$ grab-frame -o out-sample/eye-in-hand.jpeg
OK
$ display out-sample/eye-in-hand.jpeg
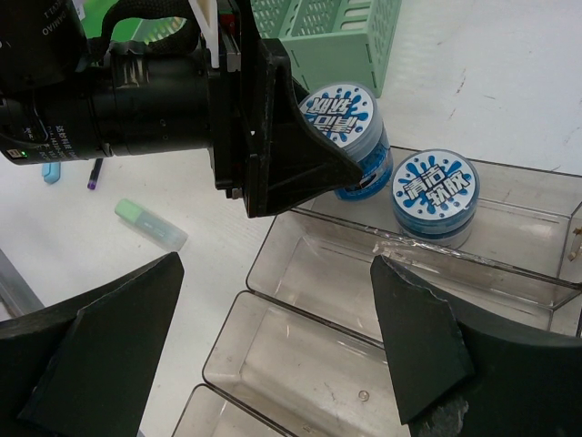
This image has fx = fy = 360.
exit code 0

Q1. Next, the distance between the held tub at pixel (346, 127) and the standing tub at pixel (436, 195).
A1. 0.084m.

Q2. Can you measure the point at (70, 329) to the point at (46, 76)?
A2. 0.126m.

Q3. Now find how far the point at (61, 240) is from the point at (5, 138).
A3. 0.375m.

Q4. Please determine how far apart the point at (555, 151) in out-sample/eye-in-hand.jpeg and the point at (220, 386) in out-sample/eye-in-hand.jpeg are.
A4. 0.373m.

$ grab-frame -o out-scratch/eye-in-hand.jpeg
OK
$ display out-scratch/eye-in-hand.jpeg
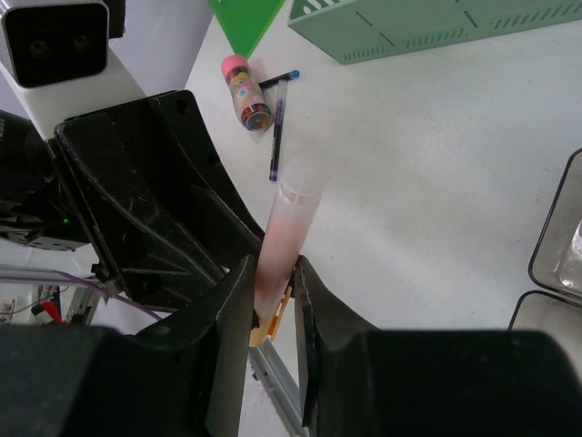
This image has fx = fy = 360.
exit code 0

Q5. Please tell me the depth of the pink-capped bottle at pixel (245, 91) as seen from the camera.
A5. 0.487m.

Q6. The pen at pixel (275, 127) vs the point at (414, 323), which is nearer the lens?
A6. The point at (414, 323).

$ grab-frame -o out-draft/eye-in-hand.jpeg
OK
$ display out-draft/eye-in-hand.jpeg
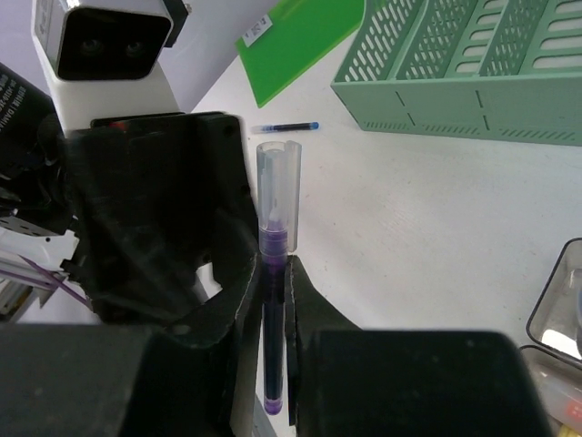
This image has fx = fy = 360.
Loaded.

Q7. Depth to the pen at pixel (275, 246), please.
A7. 0.126m.

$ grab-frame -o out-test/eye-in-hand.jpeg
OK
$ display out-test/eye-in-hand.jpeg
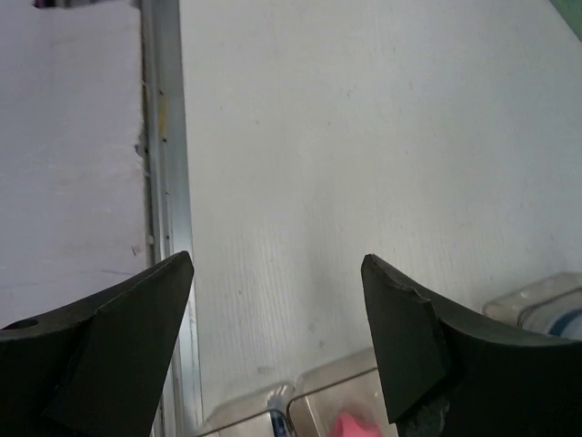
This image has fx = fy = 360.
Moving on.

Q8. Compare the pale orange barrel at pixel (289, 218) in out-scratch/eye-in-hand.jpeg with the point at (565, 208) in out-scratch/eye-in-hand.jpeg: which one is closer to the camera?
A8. The pale orange barrel at pixel (289, 218) in out-scratch/eye-in-hand.jpeg.

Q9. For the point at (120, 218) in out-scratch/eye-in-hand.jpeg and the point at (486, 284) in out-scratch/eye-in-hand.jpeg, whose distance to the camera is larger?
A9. The point at (486, 284) in out-scratch/eye-in-hand.jpeg.

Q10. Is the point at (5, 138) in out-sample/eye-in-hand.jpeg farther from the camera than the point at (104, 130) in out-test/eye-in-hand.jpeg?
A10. No.

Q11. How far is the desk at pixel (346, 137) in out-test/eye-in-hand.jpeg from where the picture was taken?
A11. 0.314m.

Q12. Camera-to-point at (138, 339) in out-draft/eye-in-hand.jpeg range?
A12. 0.037m.

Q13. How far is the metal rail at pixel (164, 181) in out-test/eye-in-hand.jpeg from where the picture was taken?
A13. 0.337m.

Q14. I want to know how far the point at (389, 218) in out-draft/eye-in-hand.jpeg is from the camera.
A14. 0.395m.

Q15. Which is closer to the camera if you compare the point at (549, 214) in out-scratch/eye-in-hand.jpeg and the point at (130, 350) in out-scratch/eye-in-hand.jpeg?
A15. The point at (130, 350) in out-scratch/eye-in-hand.jpeg.

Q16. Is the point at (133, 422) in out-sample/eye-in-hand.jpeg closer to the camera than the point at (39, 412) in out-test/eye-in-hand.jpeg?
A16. No.

